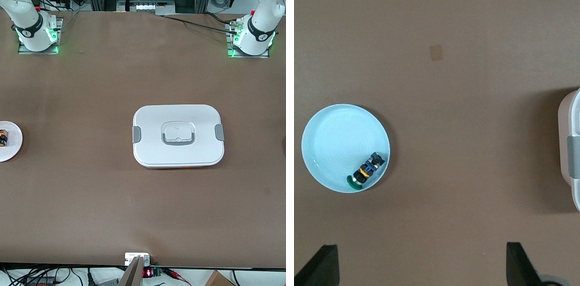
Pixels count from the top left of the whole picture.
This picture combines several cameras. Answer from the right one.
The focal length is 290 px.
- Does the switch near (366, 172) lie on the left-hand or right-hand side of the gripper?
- That's left.
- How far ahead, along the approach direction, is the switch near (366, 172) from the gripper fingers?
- Around 39.7 cm to go.
